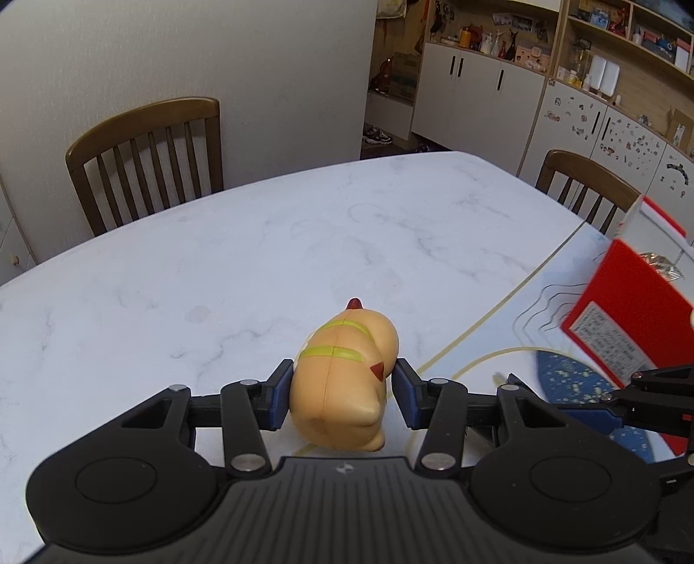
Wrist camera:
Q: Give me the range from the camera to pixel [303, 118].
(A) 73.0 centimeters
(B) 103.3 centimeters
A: (B)
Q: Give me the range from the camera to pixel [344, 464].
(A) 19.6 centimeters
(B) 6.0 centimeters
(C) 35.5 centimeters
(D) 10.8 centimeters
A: (B)
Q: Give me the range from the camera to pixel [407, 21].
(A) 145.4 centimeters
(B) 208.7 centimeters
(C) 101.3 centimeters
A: (B)
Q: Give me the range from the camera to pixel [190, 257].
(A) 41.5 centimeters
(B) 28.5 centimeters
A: (B)
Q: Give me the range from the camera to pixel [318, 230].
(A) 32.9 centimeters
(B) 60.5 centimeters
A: (A)
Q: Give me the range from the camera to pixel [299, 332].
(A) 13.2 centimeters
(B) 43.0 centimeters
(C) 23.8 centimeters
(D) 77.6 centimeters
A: (C)
